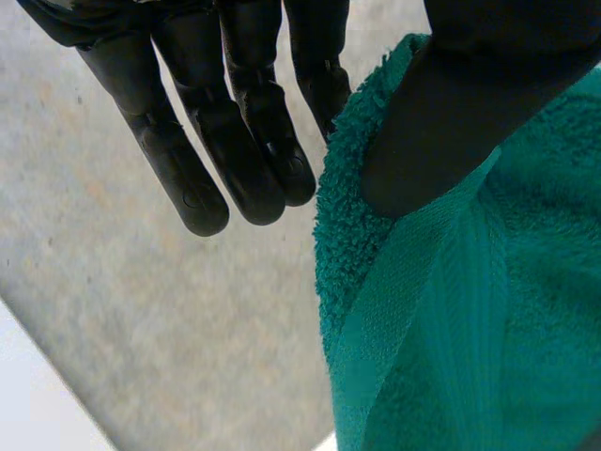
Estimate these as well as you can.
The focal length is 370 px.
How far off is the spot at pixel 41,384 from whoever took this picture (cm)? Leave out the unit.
55.4

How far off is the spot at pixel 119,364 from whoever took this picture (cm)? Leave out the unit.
61.5

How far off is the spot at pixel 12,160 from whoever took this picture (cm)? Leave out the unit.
63.6

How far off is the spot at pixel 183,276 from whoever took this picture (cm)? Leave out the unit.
64.4

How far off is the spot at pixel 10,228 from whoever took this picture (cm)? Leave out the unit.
62.2

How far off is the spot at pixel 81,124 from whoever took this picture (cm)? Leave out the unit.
65.6

